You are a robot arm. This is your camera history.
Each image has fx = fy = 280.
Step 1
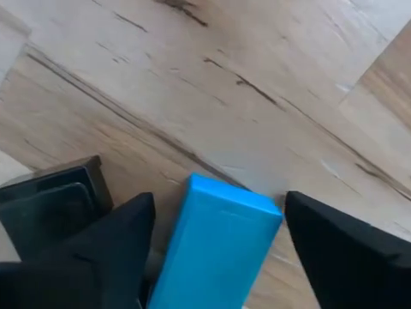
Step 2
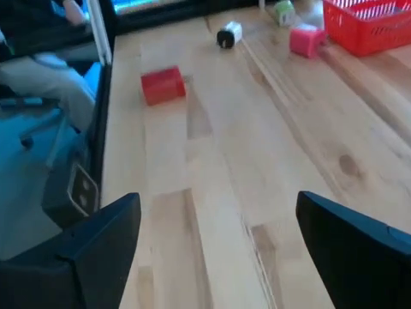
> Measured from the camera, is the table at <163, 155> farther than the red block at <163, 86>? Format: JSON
{"result": false}
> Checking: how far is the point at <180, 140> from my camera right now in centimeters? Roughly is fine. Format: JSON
{"result_cm": 33}
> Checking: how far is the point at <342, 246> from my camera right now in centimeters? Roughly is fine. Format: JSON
{"result_cm": 8}
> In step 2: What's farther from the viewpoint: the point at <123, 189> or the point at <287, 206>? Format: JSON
{"result": "point at <123, 189>"}
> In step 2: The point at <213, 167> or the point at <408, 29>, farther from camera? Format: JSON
{"result": "point at <408, 29>"}
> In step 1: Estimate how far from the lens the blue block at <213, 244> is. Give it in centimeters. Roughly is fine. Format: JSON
{"result_cm": 9}
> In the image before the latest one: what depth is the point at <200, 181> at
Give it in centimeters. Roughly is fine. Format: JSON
{"result_cm": 10}
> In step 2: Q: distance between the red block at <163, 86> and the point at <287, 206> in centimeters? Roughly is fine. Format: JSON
{"result_cm": 23}
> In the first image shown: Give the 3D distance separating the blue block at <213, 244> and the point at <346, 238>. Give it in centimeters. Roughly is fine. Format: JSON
{"result_cm": 4}
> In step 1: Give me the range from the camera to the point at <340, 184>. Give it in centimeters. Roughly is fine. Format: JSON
{"result_cm": 11}
